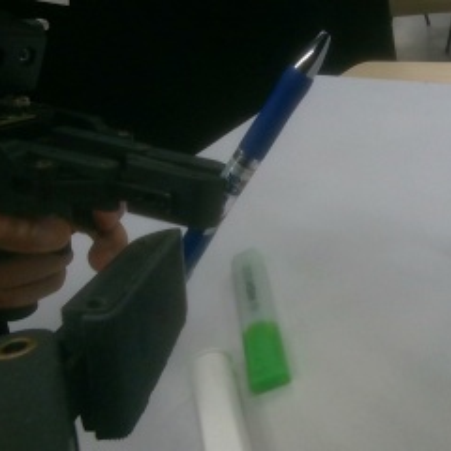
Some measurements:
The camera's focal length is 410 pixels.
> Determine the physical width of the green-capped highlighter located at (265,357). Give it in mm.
23 millimetres
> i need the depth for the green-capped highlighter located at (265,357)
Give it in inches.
9.4 inches
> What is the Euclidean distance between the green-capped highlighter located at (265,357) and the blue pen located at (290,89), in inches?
6.1 inches
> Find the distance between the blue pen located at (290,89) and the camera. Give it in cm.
15.5 centimetres
